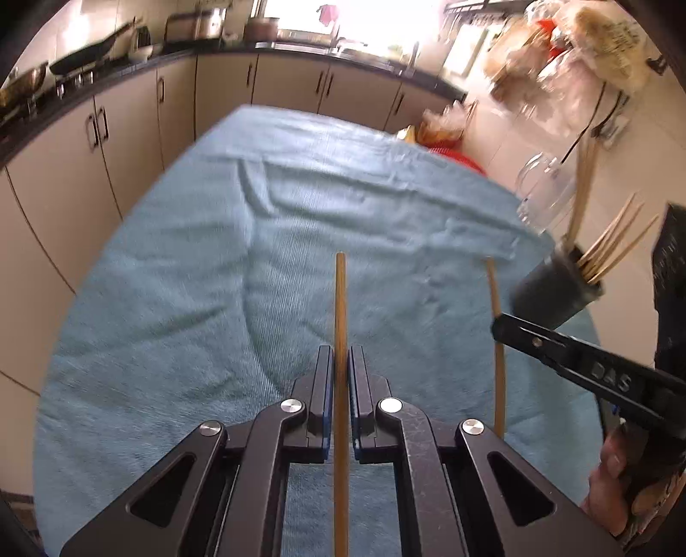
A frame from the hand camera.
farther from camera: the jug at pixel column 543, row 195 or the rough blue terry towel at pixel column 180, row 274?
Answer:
The jug.
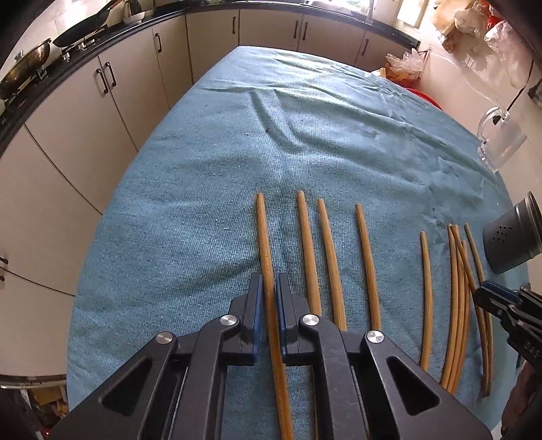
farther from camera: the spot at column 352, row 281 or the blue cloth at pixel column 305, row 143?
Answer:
The blue cloth at pixel column 305, row 143.
